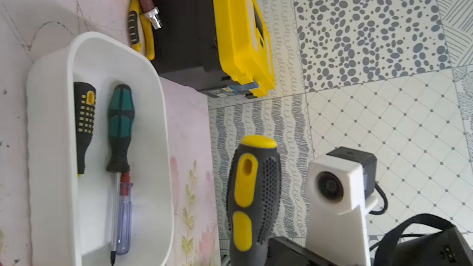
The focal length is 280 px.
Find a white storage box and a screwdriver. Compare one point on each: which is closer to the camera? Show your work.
White storage box: at (71, 200), depth ≈ 22.4 cm
Screwdriver: at (121, 103), depth ≈ 36.0 cm
Compare the depths: 22.4 < 36.0
Closer: white storage box
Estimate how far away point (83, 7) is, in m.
0.353
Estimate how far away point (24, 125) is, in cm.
26.1
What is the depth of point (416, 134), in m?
0.676
